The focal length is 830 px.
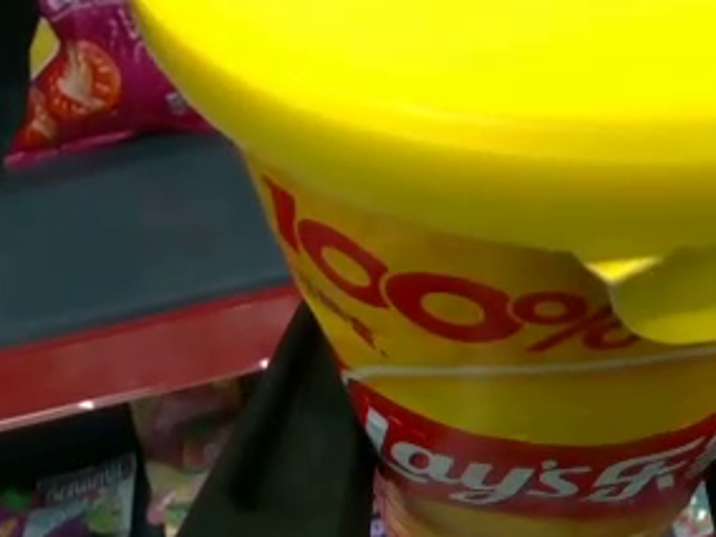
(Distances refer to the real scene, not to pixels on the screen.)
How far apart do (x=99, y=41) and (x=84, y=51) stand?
0.012 meters

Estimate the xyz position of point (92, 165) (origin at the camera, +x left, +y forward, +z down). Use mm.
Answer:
(166, 553, -65)

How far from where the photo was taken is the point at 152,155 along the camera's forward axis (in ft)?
1.794

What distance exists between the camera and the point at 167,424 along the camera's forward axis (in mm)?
898

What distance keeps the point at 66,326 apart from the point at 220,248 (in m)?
0.084

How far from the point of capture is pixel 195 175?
0.517 meters

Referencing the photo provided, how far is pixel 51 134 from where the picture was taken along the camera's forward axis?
0.553m

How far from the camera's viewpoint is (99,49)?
523 mm

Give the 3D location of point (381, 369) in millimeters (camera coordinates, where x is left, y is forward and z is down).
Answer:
(-2, 73, 9)

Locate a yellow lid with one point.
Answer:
[573, 129]

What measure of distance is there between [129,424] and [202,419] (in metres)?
0.080

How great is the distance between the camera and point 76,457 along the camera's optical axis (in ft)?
2.985

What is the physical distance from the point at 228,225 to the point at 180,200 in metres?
0.046

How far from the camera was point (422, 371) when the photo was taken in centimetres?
7.0

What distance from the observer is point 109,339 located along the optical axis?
417 millimetres
